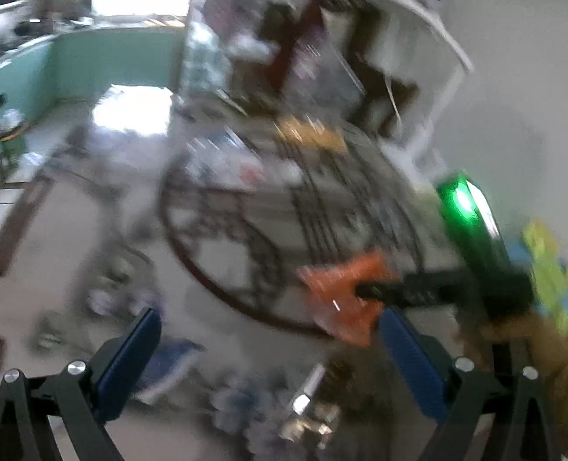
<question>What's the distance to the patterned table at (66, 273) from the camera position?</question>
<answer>It's about 217 millimeters away.</answer>
